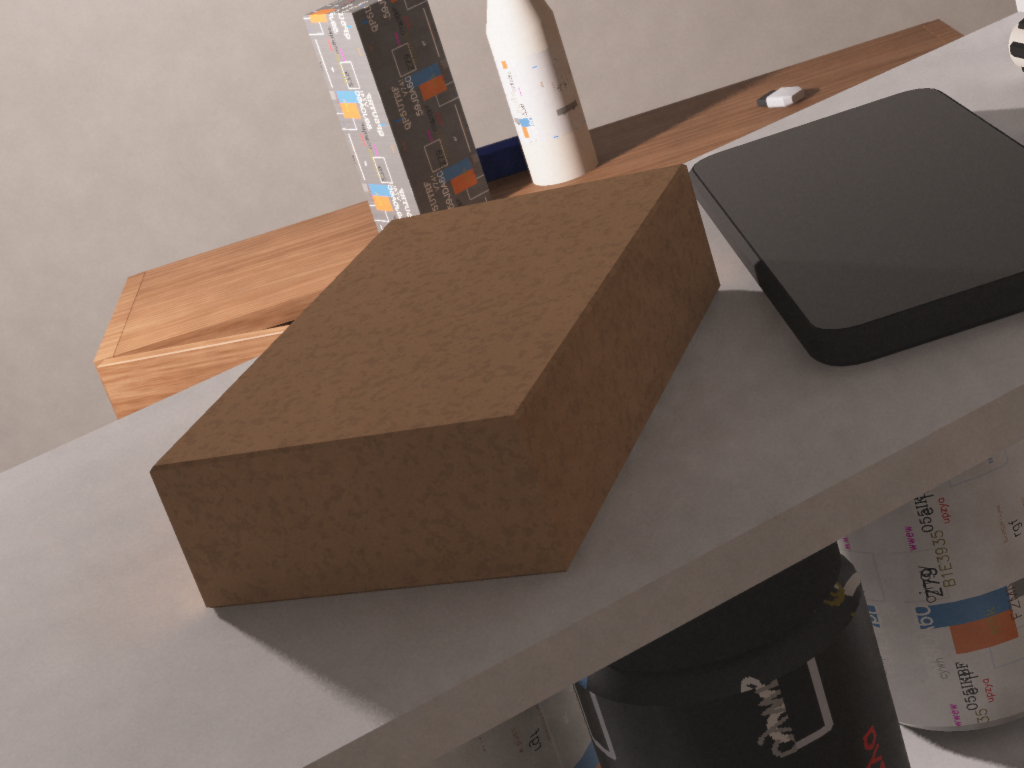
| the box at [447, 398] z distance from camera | 13.5 inches. |
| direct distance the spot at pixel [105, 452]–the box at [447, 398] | 6.1 inches. |
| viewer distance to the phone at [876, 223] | 16.9 inches. |
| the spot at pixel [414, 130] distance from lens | 62.1 inches. |
